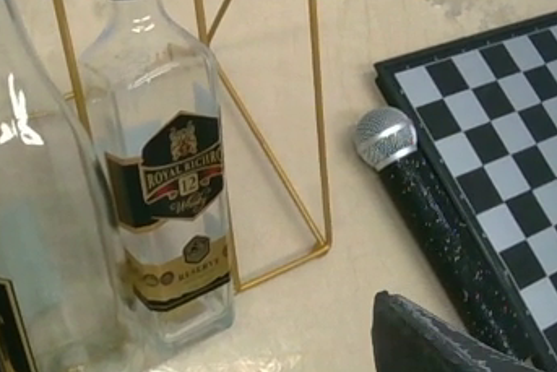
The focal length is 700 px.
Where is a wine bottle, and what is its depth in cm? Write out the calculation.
Position in the image: (148, 65)
Edges: (91, 129), (219, 105)
Apparent span = sqrt((219 - 91)^2 + (129 - 105)^2) = 130 px
Physical span ≈ 7.2 cm
Distance = focal length * physical span / apparent span = 700 * 7.2 / 130 = 38.8 cm
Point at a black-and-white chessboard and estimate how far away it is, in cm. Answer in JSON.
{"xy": [554, 143], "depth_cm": 65.4}
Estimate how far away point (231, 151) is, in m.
0.572
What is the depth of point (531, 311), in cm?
57.2
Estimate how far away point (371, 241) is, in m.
0.578
